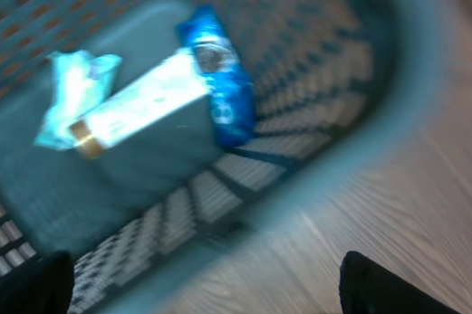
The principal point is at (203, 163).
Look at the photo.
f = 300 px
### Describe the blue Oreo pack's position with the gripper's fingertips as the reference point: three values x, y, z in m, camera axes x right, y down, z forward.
-0.002, -0.195, 0.263

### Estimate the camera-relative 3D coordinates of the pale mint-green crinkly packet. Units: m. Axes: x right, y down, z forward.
-0.146, -0.112, 0.361

